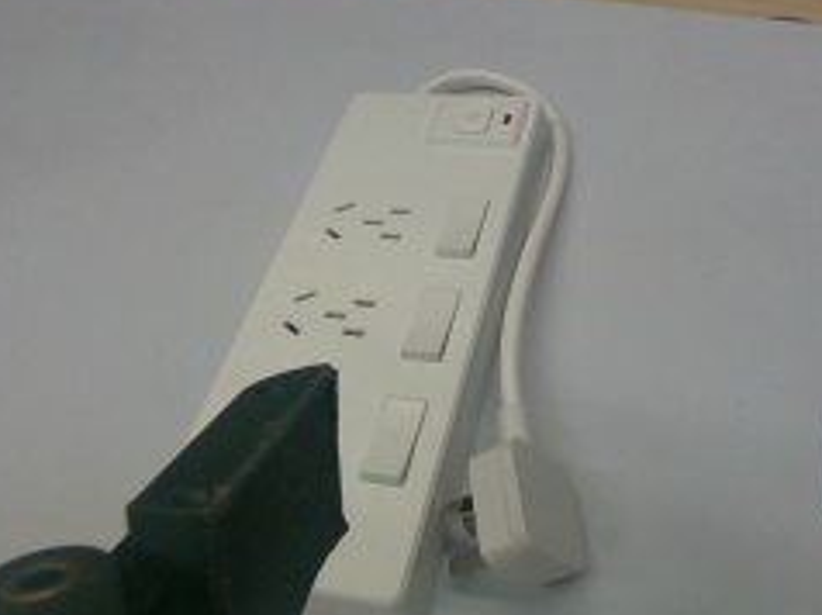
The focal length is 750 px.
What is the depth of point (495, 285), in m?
0.261
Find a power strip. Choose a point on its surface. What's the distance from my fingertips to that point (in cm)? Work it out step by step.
Where the fingertips would meet: at (579, 409), depth ~ 11.2 cm
Power strip: at (381, 295), depth ~ 26.1 cm
Ahead = object depth - fingertip depth = 26.1 - 11.2 = 14.9 cm
Right of the fingertips ~ -5.7 cm
Down from the fingertips ~ -3.1 cm
Total distance = sqrt(ahead**2 + right**2 + down**2) = sqrt(14.9**2 + (-5.7)**2 + (-3.1)**2) = 16.3 cm
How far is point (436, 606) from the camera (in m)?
0.224
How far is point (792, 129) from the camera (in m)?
0.314
